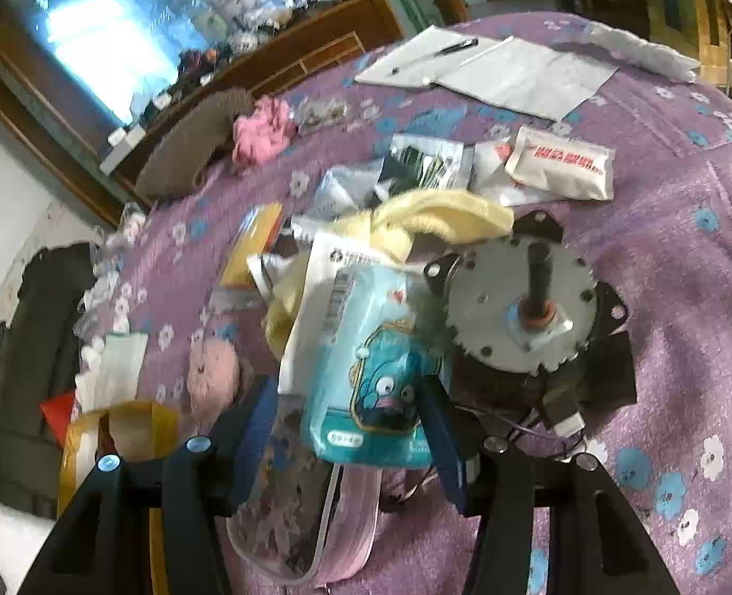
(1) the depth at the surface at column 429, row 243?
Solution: 19.3 centimeters
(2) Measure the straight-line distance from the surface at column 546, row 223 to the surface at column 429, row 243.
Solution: 9.0 centimeters
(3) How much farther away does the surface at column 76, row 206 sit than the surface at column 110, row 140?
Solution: 28.5 centimeters
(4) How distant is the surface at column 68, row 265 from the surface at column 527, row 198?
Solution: 143.8 centimeters
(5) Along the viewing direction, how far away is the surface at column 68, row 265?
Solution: 87.0 centimeters
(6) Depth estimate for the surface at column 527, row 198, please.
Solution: 18.0 centimeters
